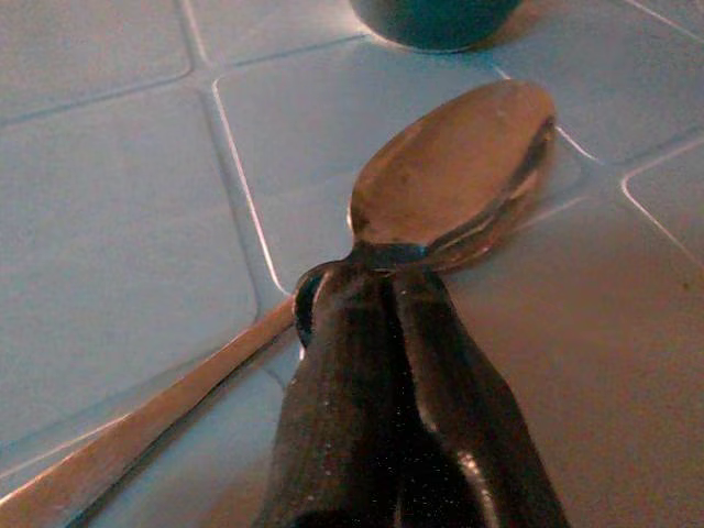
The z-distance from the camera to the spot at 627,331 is 10.2 cm.
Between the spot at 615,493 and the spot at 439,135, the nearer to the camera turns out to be the spot at 615,493.
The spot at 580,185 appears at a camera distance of 12.3 cm.
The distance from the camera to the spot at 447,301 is 7.9 cm.
